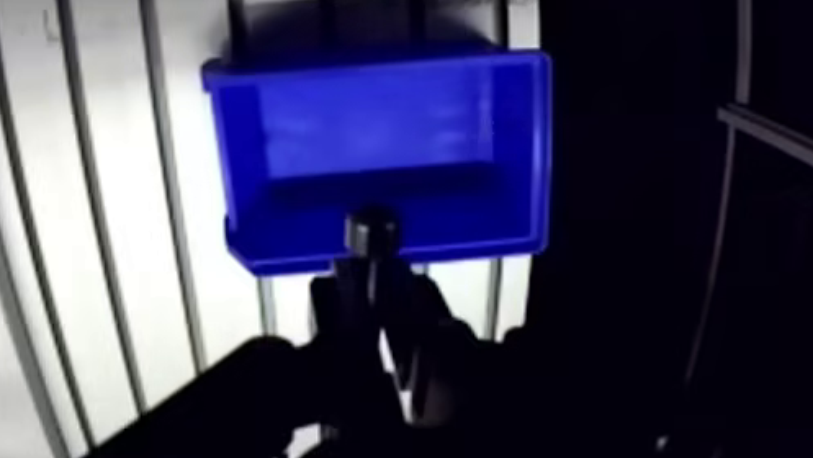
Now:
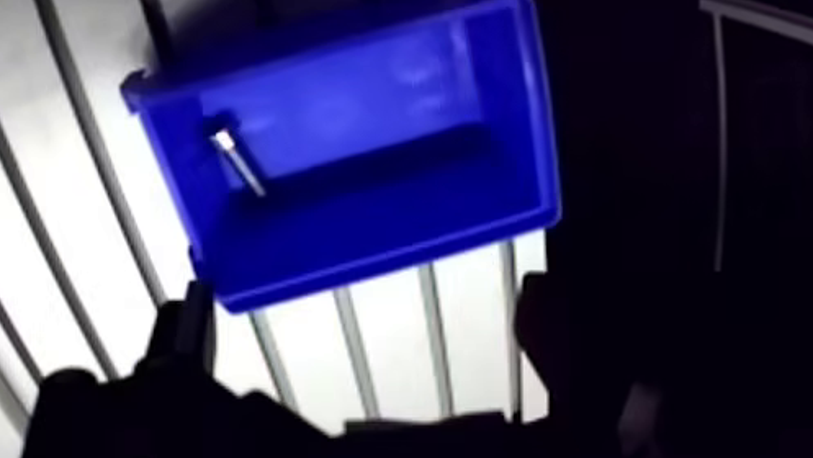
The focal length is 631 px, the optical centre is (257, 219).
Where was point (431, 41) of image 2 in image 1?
[461, 81]
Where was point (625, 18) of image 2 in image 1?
[644, 115]
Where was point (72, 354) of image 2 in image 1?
[92, 299]
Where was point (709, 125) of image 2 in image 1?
[706, 230]
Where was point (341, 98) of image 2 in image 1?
[376, 117]
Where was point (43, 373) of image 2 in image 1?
[60, 313]
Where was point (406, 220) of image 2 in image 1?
[413, 225]
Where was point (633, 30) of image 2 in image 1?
[650, 127]
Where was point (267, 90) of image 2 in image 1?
[316, 98]
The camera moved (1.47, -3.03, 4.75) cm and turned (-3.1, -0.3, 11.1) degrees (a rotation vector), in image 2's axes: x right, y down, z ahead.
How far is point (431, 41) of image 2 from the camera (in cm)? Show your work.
In image 1: (461, 81)
Lens distortion: too large to triangulate
Depth ≈ 28.9 cm
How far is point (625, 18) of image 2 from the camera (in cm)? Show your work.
In image 1: (644, 115)
Lens distortion: too large to triangulate
Depth ≈ 117.1 cm
